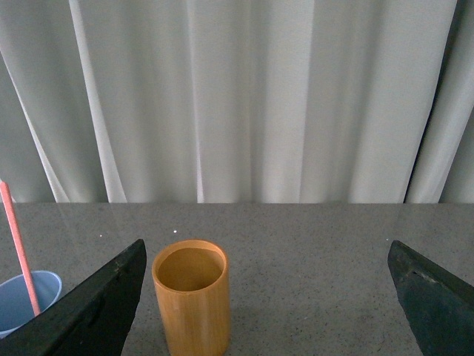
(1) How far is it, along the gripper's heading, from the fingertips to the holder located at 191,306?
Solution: Moving straight along its axis, the tool tip reaches the level of the holder located at 191,306 after 114mm.
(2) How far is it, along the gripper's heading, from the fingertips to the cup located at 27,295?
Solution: Moving straight along its axis, the tool tip reaches the level of the cup located at 27,295 after 151mm.
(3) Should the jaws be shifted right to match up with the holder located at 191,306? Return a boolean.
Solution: false
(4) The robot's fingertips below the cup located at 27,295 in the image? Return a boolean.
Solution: False.
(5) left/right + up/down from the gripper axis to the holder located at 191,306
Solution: Aligning the claw with the holder located at 191,306 in the end effector's frame takes 54mm to the left and 182mm down.
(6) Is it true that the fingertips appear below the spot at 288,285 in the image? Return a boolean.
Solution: False.
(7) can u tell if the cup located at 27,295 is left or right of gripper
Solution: For alignment with the cup located at 27,295, the direction of travel is left.
